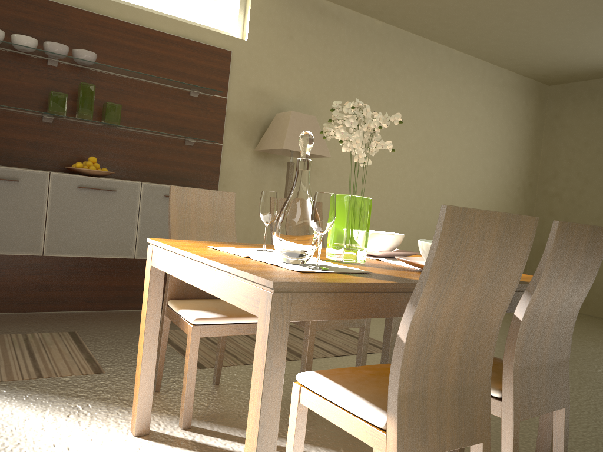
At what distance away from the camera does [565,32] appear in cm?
524

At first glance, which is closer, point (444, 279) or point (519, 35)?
point (444, 279)

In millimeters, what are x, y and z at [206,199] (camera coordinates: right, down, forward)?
(-485, -134, 2662)

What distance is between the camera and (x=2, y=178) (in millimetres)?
3353

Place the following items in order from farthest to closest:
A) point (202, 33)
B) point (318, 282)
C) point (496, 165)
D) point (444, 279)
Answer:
point (496, 165)
point (202, 33)
point (318, 282)
point (444, 279)

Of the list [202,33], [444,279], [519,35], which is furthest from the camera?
[519,35]

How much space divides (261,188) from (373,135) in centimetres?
146

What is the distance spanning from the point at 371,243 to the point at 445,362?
0.98m

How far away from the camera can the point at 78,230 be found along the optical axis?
11.9ft

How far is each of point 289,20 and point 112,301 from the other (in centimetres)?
295

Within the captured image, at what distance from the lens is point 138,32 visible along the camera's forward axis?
4.07 m

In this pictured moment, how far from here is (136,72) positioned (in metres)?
3.84

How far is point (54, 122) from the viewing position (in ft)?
12.5

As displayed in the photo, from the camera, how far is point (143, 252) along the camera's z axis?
390 centimetres

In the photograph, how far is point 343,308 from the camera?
140cm

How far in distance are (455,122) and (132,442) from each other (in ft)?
17.4

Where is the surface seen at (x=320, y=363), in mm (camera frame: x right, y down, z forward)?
(118, 876, 3326)

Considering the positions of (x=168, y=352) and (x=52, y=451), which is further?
(x=168, y=352)

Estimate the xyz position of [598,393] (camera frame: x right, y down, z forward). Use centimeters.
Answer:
(188, 106, 331)

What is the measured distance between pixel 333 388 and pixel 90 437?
3.68 ft

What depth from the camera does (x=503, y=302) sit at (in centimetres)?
141

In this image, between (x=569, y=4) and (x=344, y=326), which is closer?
(x=344, y=326)

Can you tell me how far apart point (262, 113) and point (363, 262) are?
3.10m
